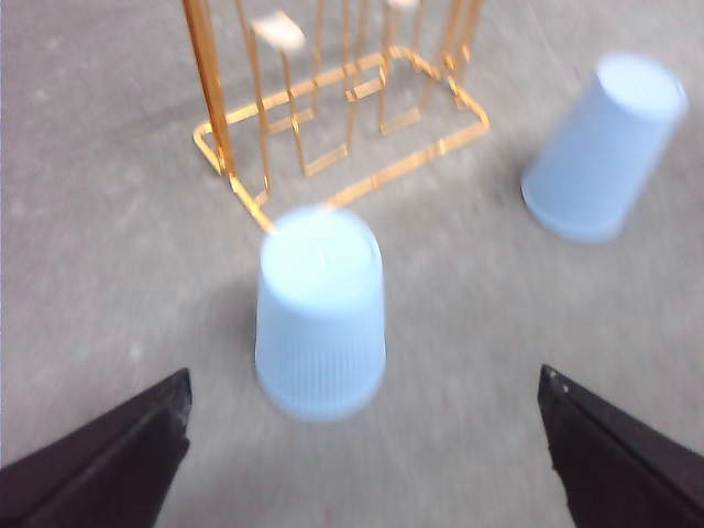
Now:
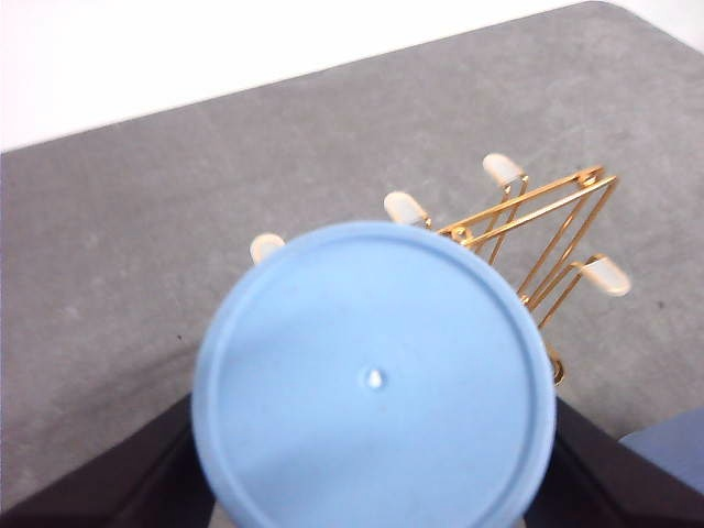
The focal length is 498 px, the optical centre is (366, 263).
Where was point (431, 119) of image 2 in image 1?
out of view
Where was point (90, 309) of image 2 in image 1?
[55, 96]
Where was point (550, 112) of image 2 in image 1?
out of view
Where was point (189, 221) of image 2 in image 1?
[140, 30]
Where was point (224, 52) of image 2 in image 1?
out of view
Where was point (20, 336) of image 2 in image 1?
out of view
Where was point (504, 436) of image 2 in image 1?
moved
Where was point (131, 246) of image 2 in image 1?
[87, 50]
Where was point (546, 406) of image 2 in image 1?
moved
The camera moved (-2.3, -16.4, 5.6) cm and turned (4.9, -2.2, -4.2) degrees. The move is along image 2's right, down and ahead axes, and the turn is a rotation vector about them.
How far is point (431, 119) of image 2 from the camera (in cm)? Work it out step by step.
Match in image 1: out of view, so can't triangulate
Depth by eye ≈ 59.4 cm
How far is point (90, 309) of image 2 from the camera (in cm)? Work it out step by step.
Match in image 1: (55, 96)
Lens distortion: small
Without the rotation = (55, 96) rotated by (-4.9, 2.2, 4.2) degrees = (99, 125)
Disparity in y = 125 − 309 = -184 px
Pixels from centre = 125 − 263 = -138 px
Depth = (focal length × move down − pixels from centre × move ahead) / disparity = (498 × (-16.4) − (-138) × 5.6) / (-184) = (-8167.2 − (-772.8)) / (-184) = -7394.4 / (-184) = 40.2 cm
